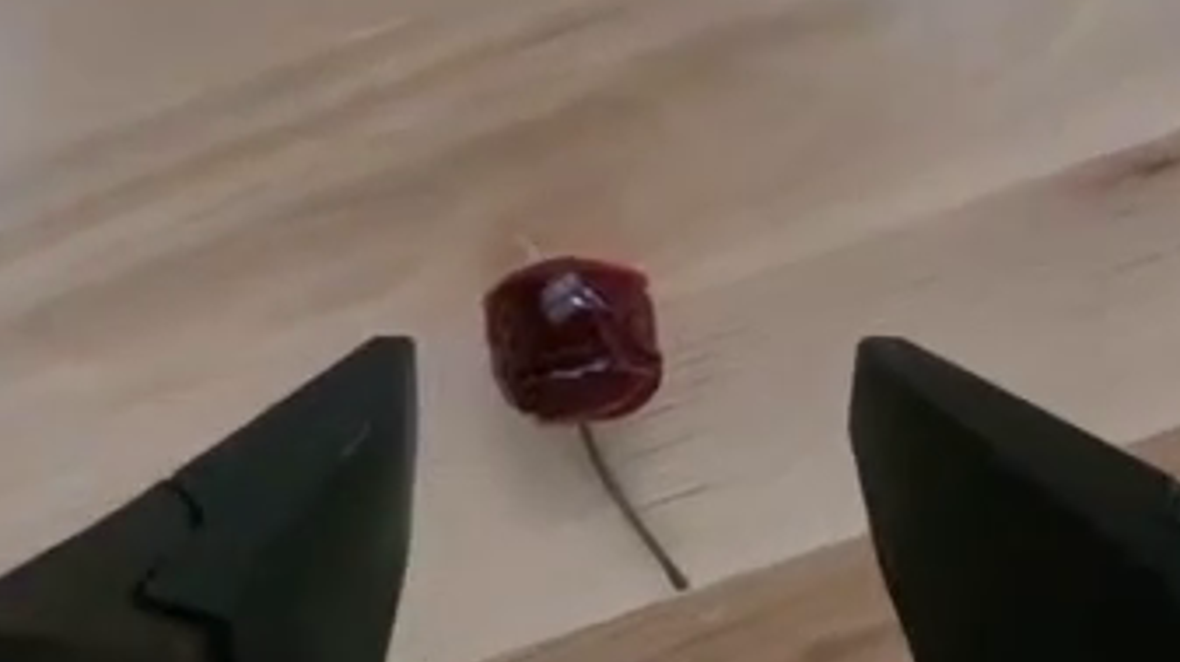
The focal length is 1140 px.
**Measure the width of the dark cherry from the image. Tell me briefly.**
Probably around 0.019 m.

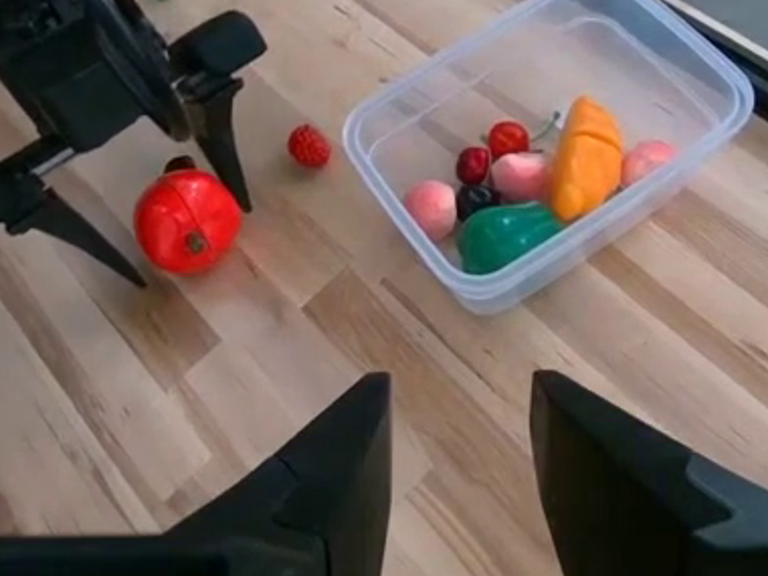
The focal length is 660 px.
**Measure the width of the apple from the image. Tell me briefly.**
Probably around 0.061 m.

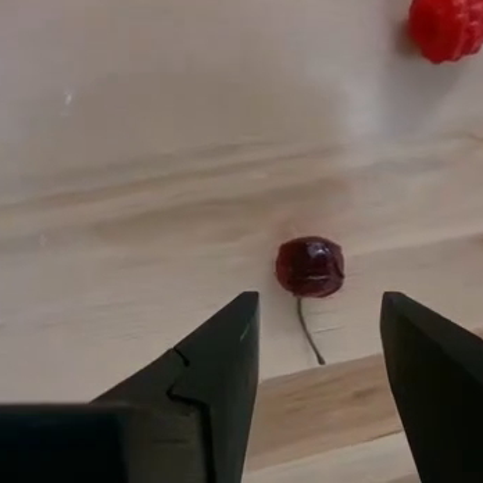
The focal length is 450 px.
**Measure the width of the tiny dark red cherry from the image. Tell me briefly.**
Probably around 0.022 m.

